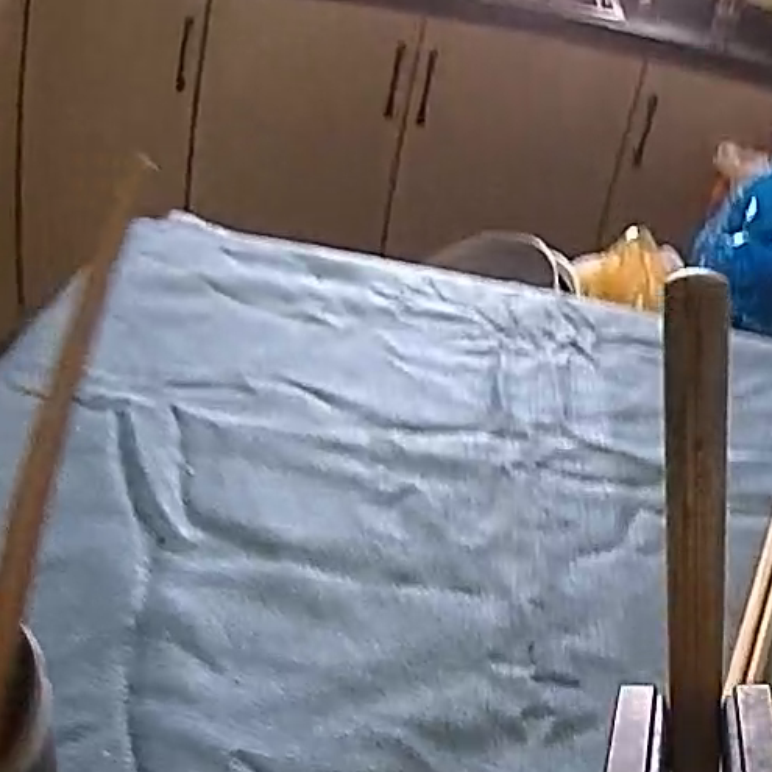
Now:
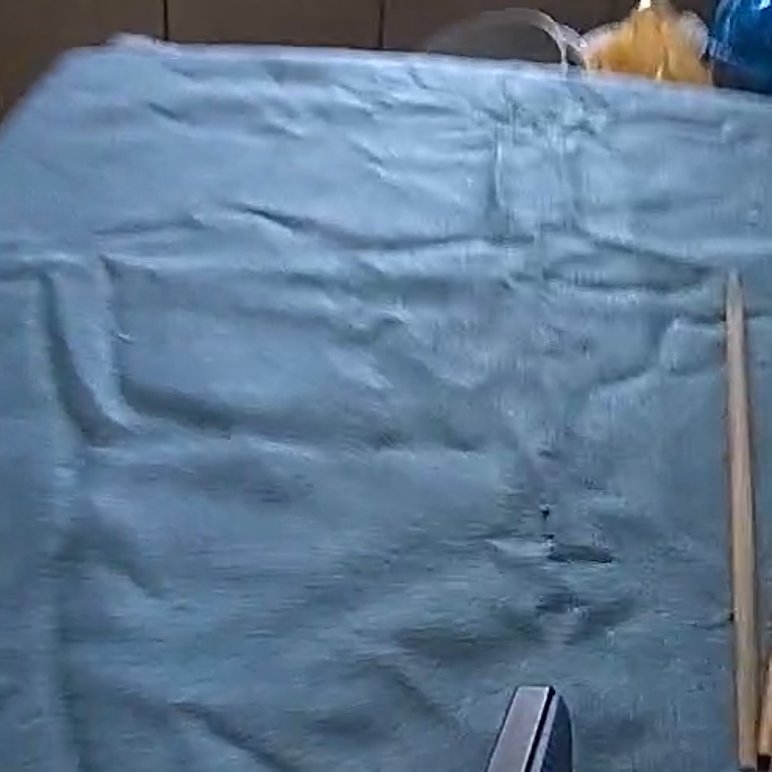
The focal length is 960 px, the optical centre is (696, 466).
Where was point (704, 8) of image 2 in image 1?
[682, 243]
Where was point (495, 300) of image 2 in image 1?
[495, 481]
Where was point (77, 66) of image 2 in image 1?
[142, 234]
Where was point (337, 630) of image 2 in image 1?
[360, 714]
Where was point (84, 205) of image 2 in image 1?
[153, 357]
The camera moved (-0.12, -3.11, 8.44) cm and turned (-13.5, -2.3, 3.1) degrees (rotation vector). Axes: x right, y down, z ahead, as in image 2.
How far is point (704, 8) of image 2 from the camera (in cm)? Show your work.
Match in image 1: (682, 243)
Lens distortion: too large to triangulate
Depth ≈ 141.2 cm
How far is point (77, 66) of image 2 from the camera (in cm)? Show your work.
Match in image 1: (142, 234)
Lens distortion: too large to triangulate
Depth ≈ 45.6 cm
